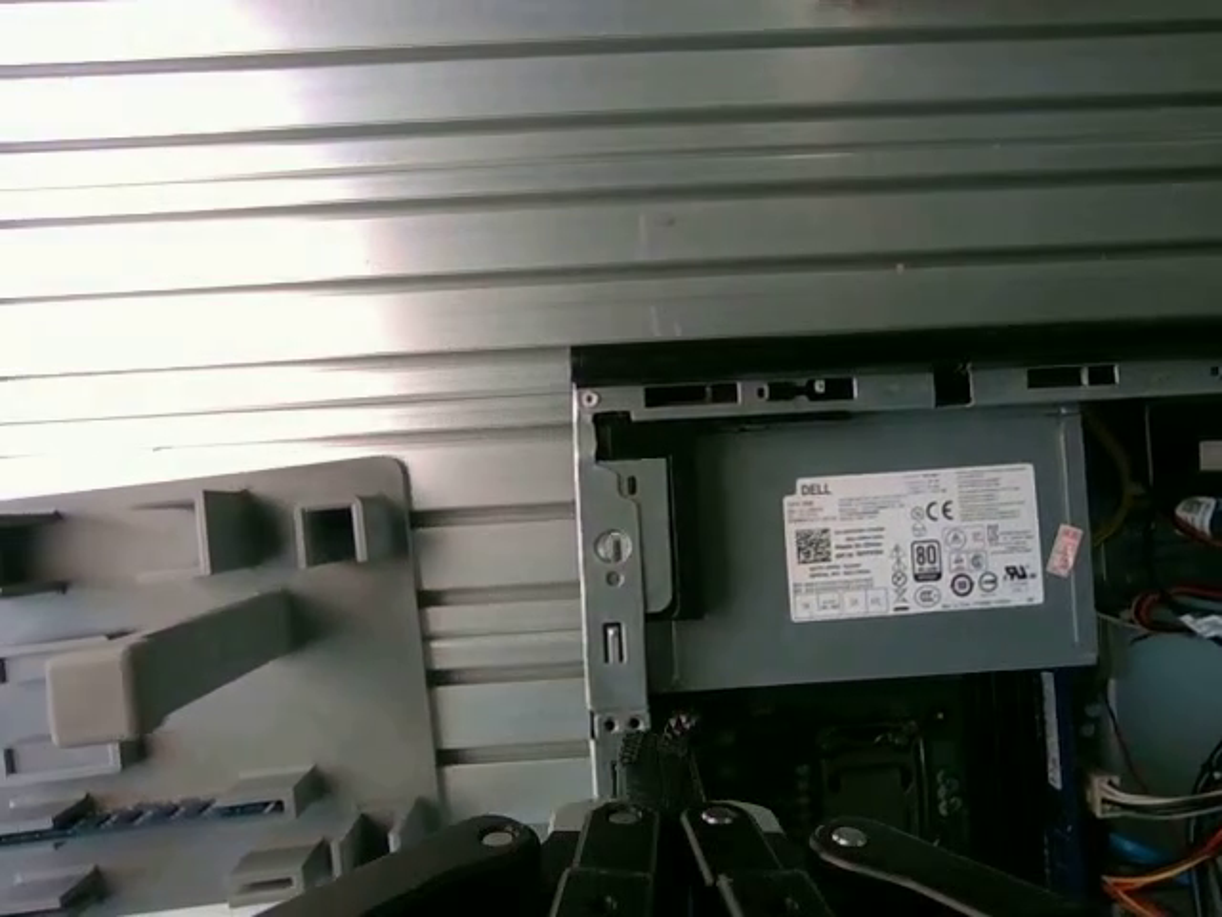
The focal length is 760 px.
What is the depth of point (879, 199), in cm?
38.5
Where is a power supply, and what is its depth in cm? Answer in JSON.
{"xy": [879, 554], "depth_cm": 22.5}
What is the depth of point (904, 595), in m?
0.225
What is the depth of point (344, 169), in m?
0.382
